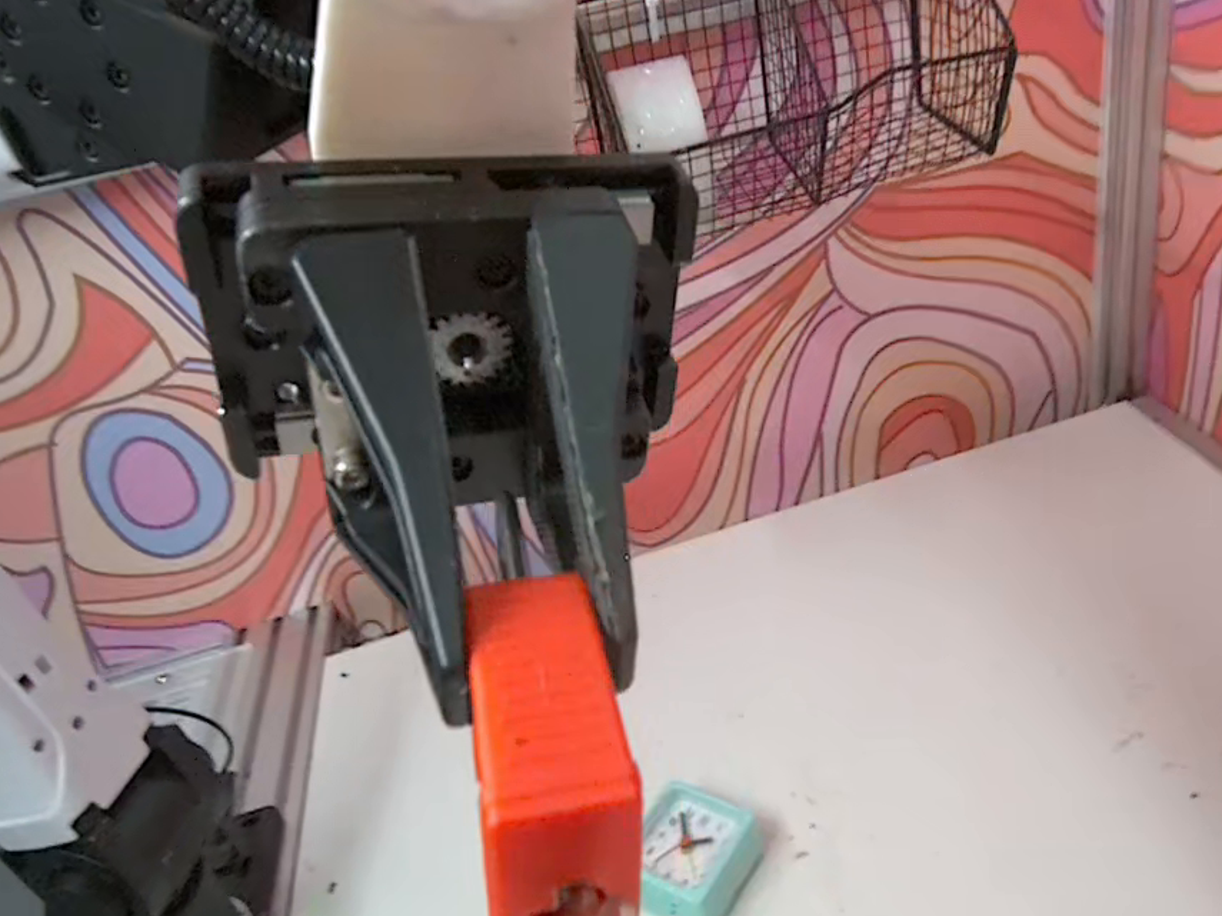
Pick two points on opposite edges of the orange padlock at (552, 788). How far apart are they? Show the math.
Physical size ≈ 2.0 cm
Edge pixels: (481, 795), (639, 781)
Apparent size = √((639 − 481)² + (795 − 781)²) = 159 px
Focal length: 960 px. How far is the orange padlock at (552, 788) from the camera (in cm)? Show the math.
Depth = focal length × physical size / apparent size = 960 × 2.0 / 159 = 12.1 cm
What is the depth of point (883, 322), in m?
0.827
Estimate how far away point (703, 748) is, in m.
0.612
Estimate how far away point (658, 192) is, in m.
0.210
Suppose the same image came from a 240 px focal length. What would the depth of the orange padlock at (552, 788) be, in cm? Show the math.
Depth = focal length × physical size / apparent size = 240 × 2.0 / 159 = 3.0 cm
